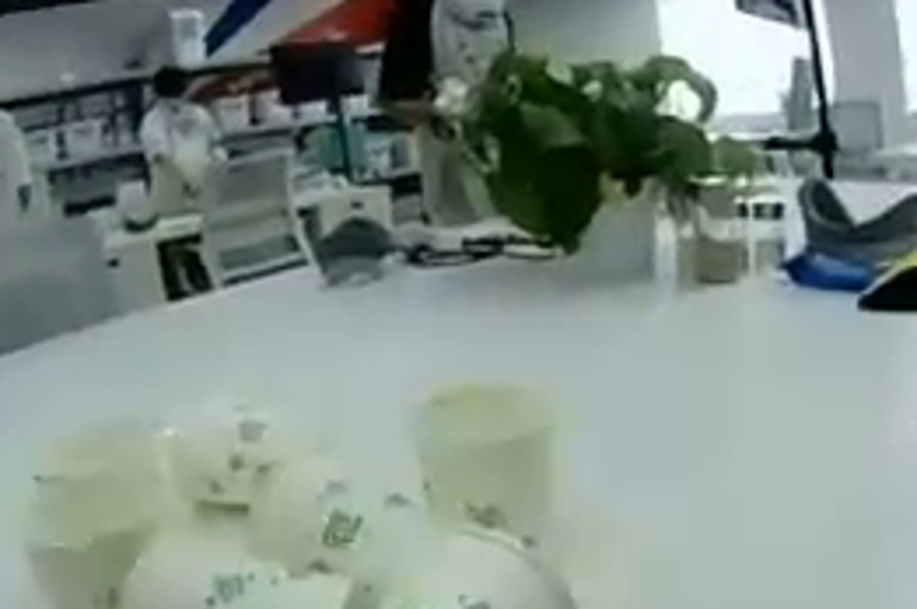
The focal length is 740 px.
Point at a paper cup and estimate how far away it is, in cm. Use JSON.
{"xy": [481, 432], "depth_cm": 32.5}
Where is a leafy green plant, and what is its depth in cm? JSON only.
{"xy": [558, 141], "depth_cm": 79.4}
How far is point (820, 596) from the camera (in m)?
0.284
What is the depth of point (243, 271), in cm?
313.9
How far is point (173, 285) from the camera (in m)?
3.113
